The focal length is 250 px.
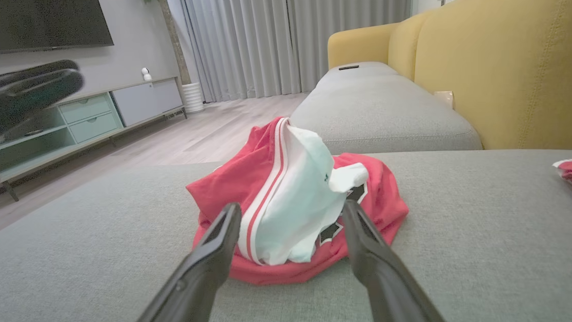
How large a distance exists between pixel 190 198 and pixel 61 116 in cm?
210.2

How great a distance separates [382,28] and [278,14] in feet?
5.213

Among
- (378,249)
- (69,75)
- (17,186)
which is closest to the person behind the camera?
(378,249)

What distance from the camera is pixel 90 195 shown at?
460mm

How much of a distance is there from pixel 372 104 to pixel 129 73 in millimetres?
2948

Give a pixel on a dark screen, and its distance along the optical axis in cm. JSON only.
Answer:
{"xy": [32, 15], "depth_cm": 187.2}

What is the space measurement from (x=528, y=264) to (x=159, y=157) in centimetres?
204.8

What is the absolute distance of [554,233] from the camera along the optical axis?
0.686ft

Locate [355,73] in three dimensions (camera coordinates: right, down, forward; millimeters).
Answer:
(447, -558, 1683)

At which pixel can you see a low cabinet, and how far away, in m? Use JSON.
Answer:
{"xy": [87, 112], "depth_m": 2.000}

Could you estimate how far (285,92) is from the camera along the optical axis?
3951 mm

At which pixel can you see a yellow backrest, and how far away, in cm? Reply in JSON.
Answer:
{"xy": [514, 61], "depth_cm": 52.3}

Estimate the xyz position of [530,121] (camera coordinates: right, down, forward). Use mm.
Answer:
(498, -81, 501)

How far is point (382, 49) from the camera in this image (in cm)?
259.8

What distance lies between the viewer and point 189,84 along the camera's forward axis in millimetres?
3381

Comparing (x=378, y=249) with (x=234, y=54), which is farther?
(x=234, y=54)

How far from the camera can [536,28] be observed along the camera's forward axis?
1.538 feet

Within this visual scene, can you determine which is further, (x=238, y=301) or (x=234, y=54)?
(x=234, y=54)

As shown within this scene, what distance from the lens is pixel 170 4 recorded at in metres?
3.532

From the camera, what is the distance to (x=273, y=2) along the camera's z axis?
352.6cm
